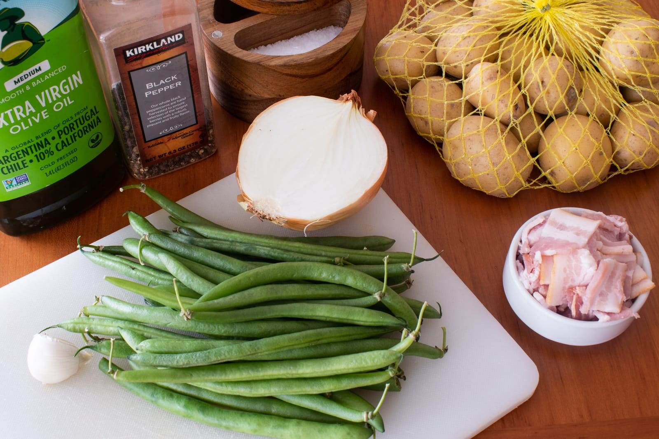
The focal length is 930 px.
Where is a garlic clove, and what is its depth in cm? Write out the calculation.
Pixel: (54, 358)
Endpoints: (28, 356), (87, 361)
Size in pixels = sqrt((87 - 28)^2 + (361 - 356)^2) = 59 px
Real size ≈ 3.3 cm
Distance from the camera = focal length * real size / size in pixels = 930 * 3.3 / 59 = 52.0 cm
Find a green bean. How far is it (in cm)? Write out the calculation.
Pixel: (266, 370)
Endpoints: (116, 378), (400, 360)
Size in pixels = sqrt((400 - 116)^2 + (378 - 360)^2) = 285 px
Real size ≈ 14.7 cm
Distance from the camera = focal length * real size / size in pixels = 930 * 14.7 / 285 = 48.0 cm
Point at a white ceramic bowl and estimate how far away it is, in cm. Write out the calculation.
Pixel: (557, 320)
Endpoints: (503, 279), (627, 327)
Size in pixels = sqrt((627 - 503)^2 + (327 - 279)^2) = 133 px
Real size ≈ 7.5 cm
Distance from the camera = focal length * real size / size in pixels = 930 * 7.5 / 133 = 52.4 cm
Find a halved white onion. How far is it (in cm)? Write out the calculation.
Pixel: (311, 161)
Endpoints: (239, 195), (381, 133)
Size in pixels = sqrt((381 - 239)^2 + (195 - 133)^2) = 155 px
Real size ≈ 9.2 cm
Distance from the camera = focal length * real size / size in pixels = 930 * 9.2 / 155 = 55.2 cm
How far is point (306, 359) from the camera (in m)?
0.484
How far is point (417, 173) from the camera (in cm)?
61.9
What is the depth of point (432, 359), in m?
0.521
